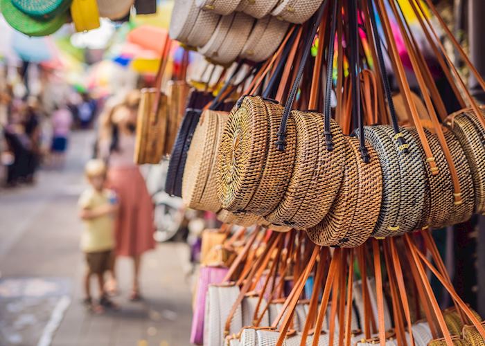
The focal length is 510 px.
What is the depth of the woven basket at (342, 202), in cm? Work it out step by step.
Edges: (351, 139), (309, 238)
Physical size ≈ 23.7 cm
Size in pixels = sqrt((351 - 309)^2 + (238 - 139)^2) = 108 px
Distance from the camera = focal length * physical size / size in pixels = 510 * 23.7 / 108 = 111.9 cm
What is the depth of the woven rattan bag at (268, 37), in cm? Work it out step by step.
Edges: (275, 18), (253, 61)
Physical size ≈ 13.7 cm
Size in pixels = sqrt((275 - 253)^2 + (61 - 18)^2) = 48 px
Distance from the camera = focal length * physical size / size in pixels = 510 * 13.7 / 48 = 145.6 cm
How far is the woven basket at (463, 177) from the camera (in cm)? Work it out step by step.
Edges: (446, 127), (448, 226)
Physical size ≈ 23.6 cm
Size in pixels = sqrt((448 - 446)^2 + (226 - 127)^2) = 99 px
Distance from the camera = focal length * physical size / size in pixels = 510 * 23.6 / 99 = 121.6 cm
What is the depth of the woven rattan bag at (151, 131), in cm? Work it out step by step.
Edges: (154, 88), (148, 164)
Physical size ≈ 26.9 cm
Size in pixels = sqrt((154 - 148)^2 + (164 - 88)^2) = 76 px
Distance from the camera = focal length * physical size / size in pixels = 510 * 26.9 / 76 = 180.5 cm
